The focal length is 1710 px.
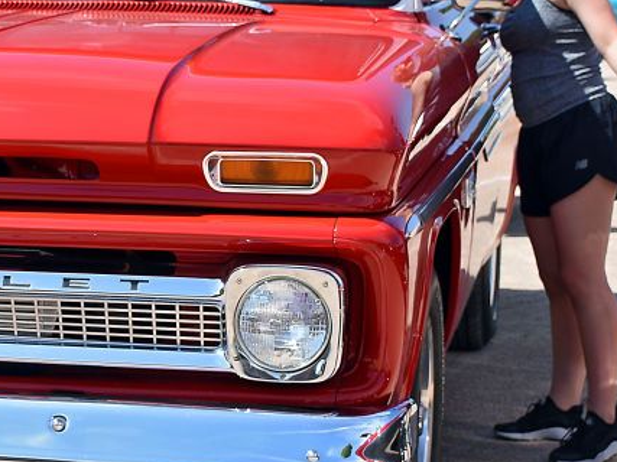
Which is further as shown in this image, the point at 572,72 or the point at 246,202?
the point at 572,72

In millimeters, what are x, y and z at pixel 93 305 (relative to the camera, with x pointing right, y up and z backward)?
(-452, -157, -3584)

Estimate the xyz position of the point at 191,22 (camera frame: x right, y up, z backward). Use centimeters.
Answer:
(-30, 54, -438)

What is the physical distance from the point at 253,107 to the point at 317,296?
41cm

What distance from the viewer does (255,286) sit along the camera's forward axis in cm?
352

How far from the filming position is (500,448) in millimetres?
5684

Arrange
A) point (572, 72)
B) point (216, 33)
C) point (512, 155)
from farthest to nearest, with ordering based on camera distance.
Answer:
point (512, 155), point (572, 72), point (216, 33)

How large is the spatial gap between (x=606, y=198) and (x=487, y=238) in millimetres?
645

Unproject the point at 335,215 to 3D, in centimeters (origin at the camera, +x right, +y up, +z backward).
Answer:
(6, 3, -352)

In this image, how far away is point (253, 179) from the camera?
3.48 metres

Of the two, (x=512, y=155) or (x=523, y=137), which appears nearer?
(x=523, y=137)

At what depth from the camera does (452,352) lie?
7164 millimetres

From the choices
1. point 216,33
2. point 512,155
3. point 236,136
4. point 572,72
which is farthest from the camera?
point 512,155

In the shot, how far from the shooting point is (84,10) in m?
4.50

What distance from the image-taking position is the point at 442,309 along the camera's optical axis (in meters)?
4.48

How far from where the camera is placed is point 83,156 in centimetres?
349

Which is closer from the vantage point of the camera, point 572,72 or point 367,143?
point 367,143

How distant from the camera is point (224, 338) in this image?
140 inches

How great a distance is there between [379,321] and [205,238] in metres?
0.40

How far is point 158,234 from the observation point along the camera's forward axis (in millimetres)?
3476

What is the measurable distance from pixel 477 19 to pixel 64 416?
99.5 inches

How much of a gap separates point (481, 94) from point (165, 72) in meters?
1.83

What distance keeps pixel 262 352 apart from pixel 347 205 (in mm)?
357
